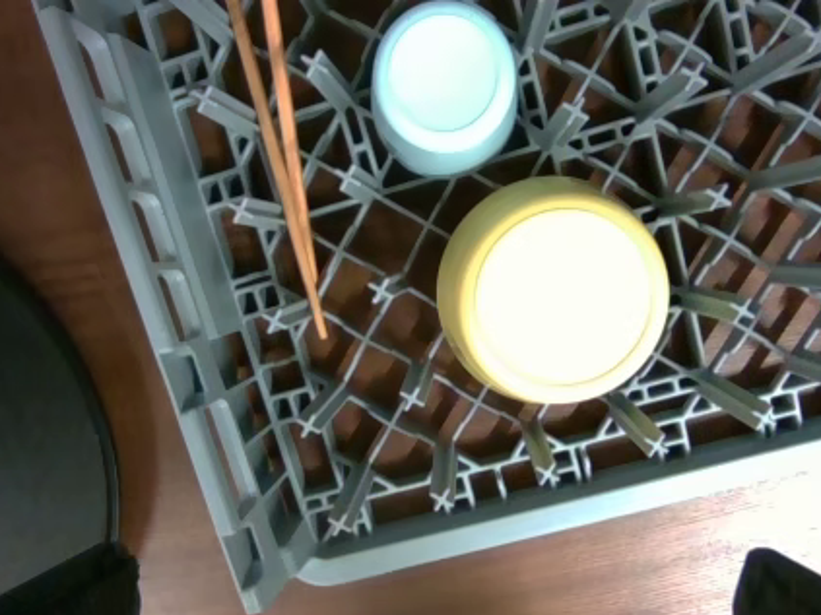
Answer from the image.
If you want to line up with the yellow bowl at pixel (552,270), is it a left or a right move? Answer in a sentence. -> To bring the tool in line with the yellow bowl at pixel (552,270), nudge it right.
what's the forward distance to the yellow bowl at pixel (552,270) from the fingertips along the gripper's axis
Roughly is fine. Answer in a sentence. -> The along-axis distance from the fingertips to the yellow bowl at pixel (552,270) works out to 20 centimeters.
